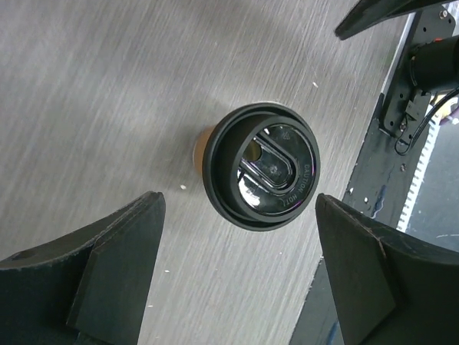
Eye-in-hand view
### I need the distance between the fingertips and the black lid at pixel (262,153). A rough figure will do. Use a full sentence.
Measured at the fingertips, my distance to the black lid at pixel (262,153) is 5 cm.

